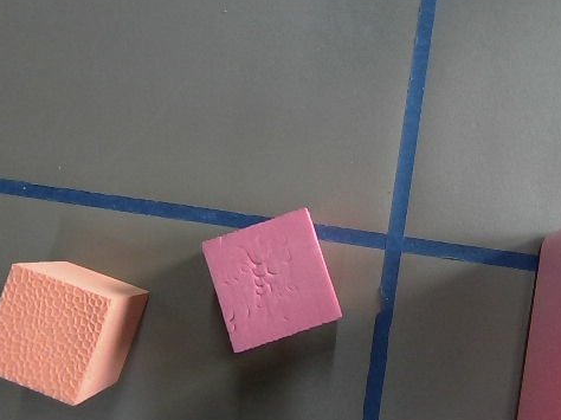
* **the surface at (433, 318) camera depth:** 34 centimeters.
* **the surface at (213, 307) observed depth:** 35 centimeters.
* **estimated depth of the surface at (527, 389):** 32 centimeters.
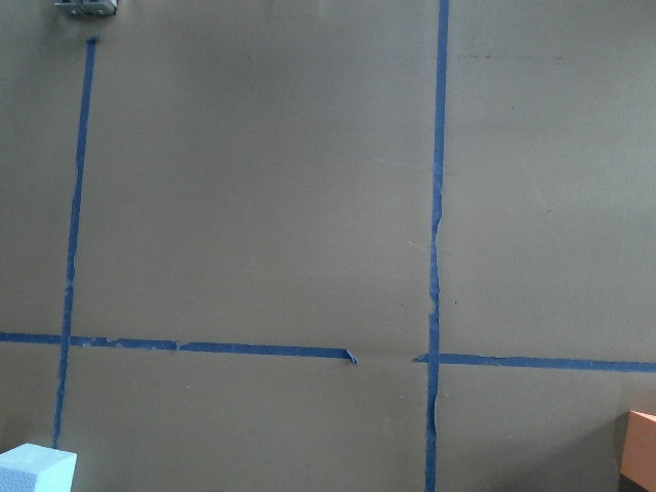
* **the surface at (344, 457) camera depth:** 48 centimeters.
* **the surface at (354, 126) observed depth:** 51 centimeters.
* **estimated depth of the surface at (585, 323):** 48 centimeters.
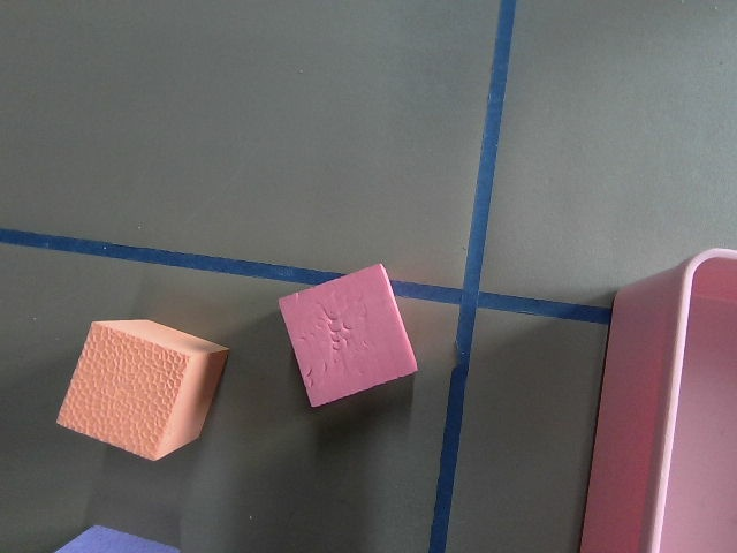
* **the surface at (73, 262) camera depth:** 36 centimeters.
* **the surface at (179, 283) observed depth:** 35 centimeters.
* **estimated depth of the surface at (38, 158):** 37 centimeters.
